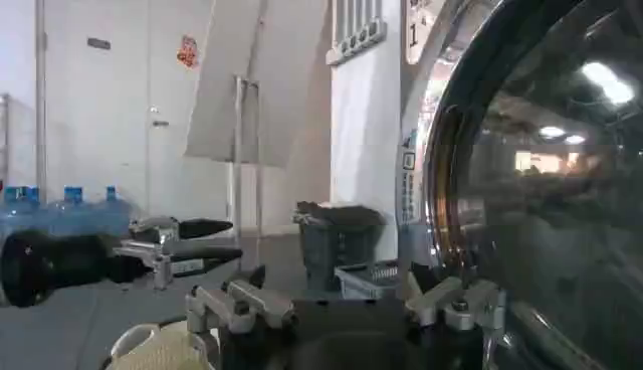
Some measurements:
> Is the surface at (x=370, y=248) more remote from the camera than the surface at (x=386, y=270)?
Yes.
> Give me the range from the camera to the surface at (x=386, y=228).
5.2 ft.
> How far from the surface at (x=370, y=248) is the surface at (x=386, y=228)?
0.5 ft.
